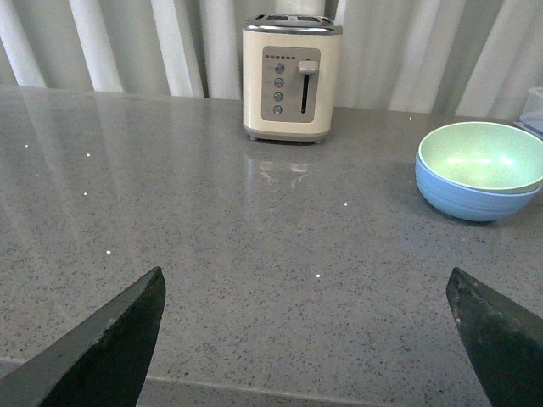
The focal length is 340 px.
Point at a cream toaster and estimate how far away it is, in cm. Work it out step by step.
Position in the image: (291, 51)
Edge pixels: (242, 76), (336, 79)
Apparent span = sqrt((336 - 242)**2 + (79 - 76)**2) = 94 px
Actual span ~ 14.8 cm
Distance = focal length * actual span / apparent span = 340 * 14.8 / 94 = 53.5 cm
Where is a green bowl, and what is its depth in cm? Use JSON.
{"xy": [490, 157], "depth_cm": 44.3}
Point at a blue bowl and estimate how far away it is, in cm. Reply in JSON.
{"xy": [464, 203], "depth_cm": 37.6}
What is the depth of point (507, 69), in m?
0.726
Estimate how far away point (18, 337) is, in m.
0.257
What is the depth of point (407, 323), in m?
0.274
